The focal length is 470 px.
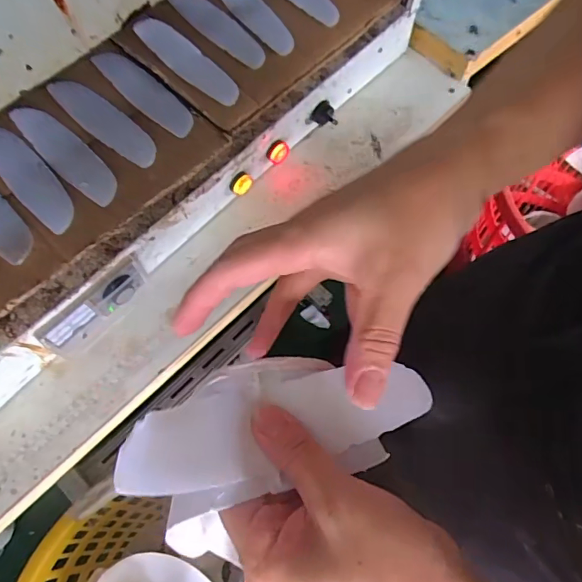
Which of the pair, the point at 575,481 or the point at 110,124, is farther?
the point at 110,124

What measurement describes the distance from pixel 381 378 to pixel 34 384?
18.06 inches

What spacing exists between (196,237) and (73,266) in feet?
0.505

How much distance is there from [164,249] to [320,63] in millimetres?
298

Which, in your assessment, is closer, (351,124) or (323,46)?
(323,46)

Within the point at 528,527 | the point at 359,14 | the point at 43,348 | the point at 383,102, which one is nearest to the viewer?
the point at 528,527

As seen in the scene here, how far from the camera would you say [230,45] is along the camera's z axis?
23.28 inches

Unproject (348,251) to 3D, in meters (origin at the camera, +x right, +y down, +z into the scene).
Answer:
(0.025, -0.017, 0.204)

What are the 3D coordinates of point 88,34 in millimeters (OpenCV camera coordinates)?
(-126, -159, 294)

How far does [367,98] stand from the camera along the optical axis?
2.209 feet

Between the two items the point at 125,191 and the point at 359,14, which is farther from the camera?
the point at 359,14

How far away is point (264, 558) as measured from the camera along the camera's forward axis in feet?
0.635

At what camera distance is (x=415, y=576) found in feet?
0.592

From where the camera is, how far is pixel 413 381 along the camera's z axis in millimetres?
241

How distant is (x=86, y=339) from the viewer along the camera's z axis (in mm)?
523

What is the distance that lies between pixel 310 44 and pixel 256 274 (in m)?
0.479

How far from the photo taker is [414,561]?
0.182 meters

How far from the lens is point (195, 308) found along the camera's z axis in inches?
9.38

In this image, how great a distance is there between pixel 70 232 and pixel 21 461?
244mm

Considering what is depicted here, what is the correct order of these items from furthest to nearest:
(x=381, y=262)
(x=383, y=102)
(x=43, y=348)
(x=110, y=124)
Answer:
(x=383, y=102)
(x=110, y=124)
(x=43, y=348)
(x=381, y=262)

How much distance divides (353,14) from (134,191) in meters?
0.365

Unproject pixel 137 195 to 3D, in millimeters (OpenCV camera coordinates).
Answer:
(-166, -104, 514)

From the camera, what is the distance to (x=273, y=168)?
624mm
